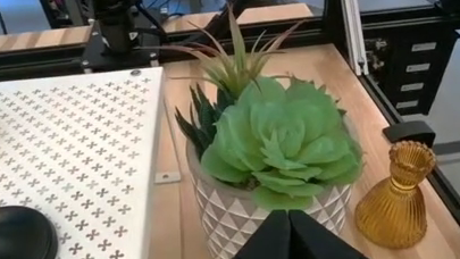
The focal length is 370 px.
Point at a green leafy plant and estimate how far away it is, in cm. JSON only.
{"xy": [284, 151], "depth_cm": 24.2}
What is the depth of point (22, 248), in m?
0.199
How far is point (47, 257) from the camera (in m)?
0.203
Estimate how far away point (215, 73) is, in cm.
28.9
